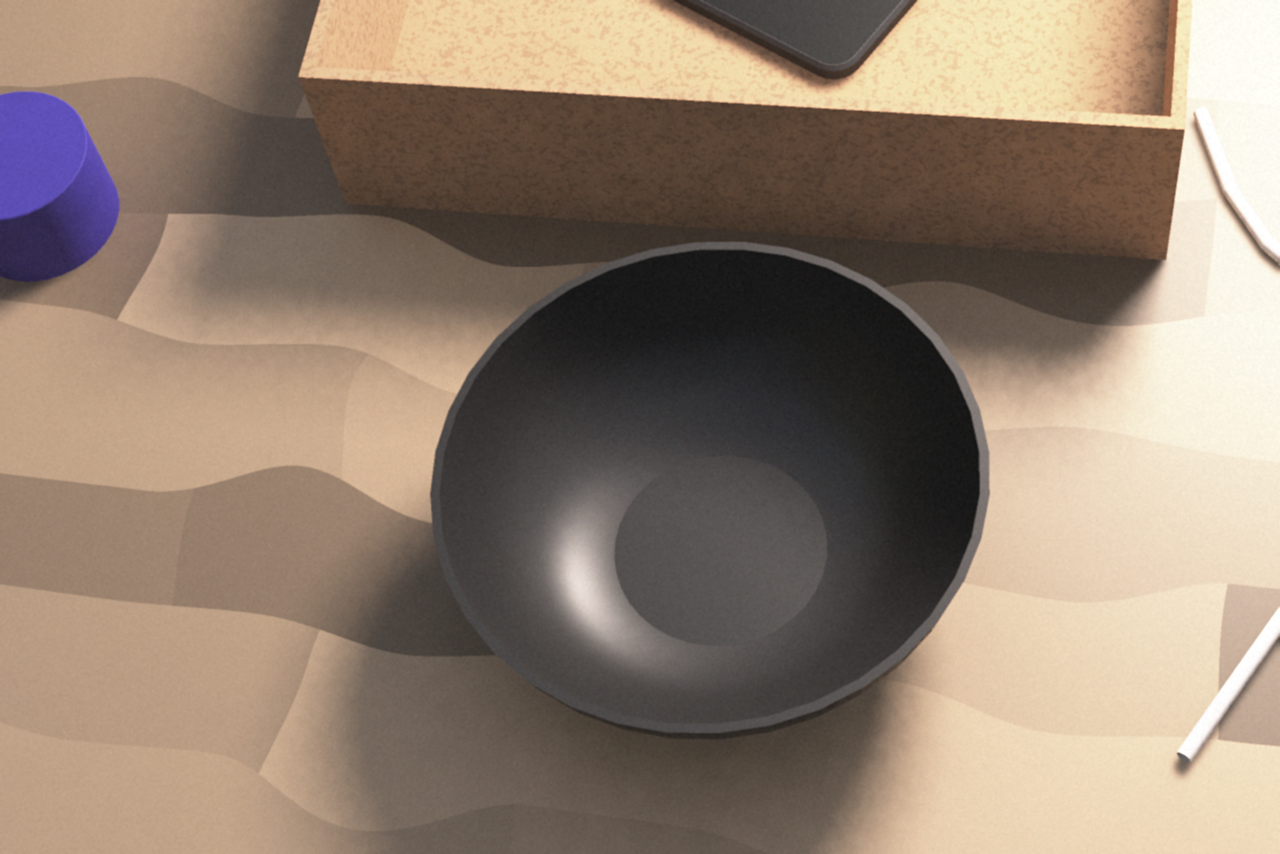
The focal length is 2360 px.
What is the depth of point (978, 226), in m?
0.827
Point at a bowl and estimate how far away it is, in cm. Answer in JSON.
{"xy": [710, 489], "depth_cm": 79.5}
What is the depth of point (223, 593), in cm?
80.0
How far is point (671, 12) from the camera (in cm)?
90.4
